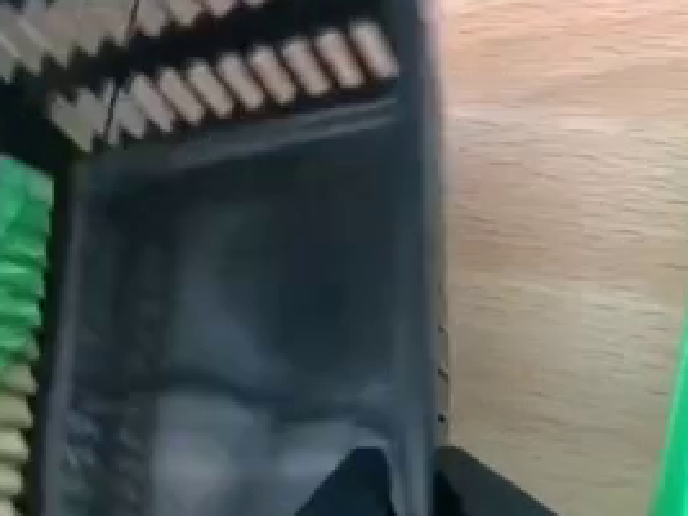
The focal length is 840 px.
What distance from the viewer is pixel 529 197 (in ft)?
0.577

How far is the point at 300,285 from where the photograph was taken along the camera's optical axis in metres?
0.180

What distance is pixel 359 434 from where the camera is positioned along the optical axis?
0.166 metres

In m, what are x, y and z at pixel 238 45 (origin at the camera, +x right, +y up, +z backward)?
(-0.021, 0.041, -0.169)

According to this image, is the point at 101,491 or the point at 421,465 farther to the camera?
the point at 101,491

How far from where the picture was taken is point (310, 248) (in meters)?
0.181

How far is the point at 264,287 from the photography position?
18.2 cm

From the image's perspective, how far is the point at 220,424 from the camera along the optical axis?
0.176 m

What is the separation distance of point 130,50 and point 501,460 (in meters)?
0.110

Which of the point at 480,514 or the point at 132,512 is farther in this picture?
the point at 132,512

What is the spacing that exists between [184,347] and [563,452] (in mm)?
83

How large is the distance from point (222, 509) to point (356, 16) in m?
0.102

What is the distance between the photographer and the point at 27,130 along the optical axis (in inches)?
7.09

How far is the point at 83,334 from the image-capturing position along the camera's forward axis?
0.187 metres

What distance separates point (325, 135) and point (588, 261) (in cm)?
6.1

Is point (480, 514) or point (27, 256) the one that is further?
point (27, 256)

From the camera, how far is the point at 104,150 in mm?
194

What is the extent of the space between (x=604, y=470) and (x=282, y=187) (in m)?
0.089

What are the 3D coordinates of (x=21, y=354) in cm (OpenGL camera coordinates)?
(-6.9, -2.1, -17.6)

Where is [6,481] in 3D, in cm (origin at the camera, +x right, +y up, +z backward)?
(-7.0, -4.6, -16.8)
